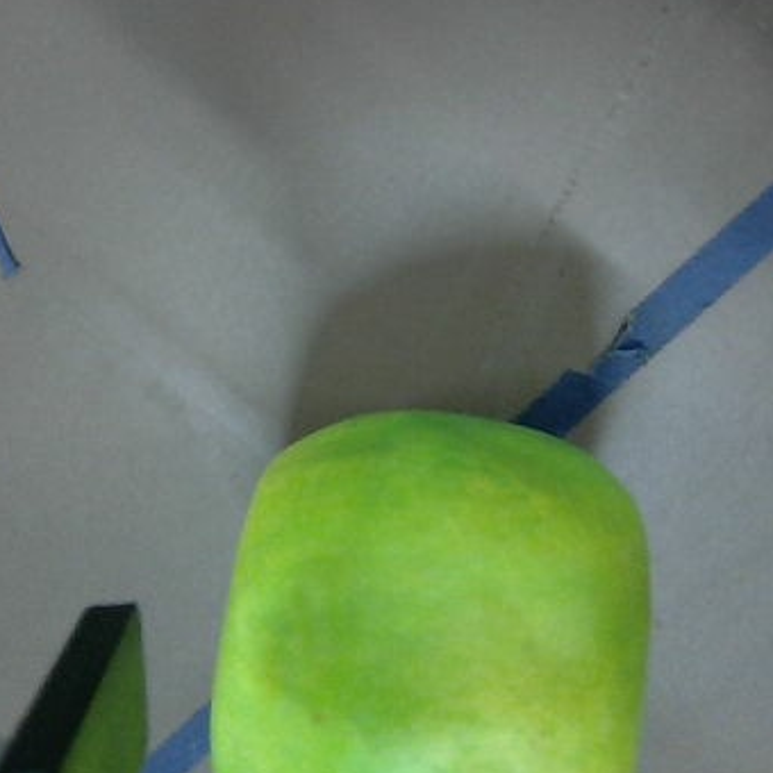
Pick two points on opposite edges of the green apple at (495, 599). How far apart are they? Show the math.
True span ≈ 6.8 cm
Endpoints: (230, 599), (646, 599)
Span in the image = 646 - 230 = 416 px
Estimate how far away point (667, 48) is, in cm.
18.5
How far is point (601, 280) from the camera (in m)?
0.201
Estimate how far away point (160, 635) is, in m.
0.239
